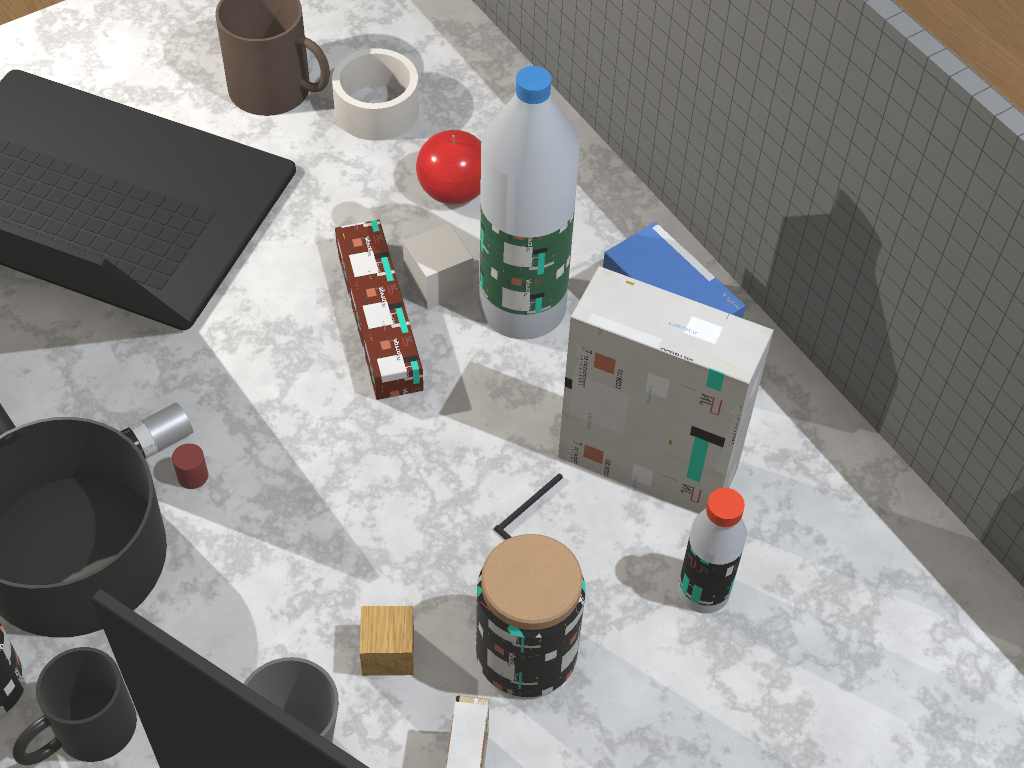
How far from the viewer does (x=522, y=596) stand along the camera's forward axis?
126.5 centimetres

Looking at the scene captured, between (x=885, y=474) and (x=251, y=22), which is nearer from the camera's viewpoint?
(x=885, y=474)

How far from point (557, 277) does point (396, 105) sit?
31.2 centimetres

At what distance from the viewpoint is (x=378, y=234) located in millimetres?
1610

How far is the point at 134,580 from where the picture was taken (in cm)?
137.3

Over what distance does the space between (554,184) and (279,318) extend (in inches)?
13.56

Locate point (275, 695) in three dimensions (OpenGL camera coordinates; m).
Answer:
(-0.194, -0.255, -1.311)

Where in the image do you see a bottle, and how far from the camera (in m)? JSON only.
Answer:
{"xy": [527, 211], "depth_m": 1.431}

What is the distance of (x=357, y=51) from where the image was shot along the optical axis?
1.748 meters

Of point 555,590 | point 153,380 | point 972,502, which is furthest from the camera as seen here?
point 153,380

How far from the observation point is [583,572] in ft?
4.712

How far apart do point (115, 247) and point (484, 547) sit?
506mm

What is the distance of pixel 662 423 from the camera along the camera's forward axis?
1389 mm

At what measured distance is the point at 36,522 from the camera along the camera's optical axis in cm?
144.7

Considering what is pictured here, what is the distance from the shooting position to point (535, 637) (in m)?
1.267

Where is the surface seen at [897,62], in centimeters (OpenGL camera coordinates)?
(30.3, 25.3, -125.8)

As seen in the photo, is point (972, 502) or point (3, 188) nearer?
point (972, 502)

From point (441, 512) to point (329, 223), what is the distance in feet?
1.213
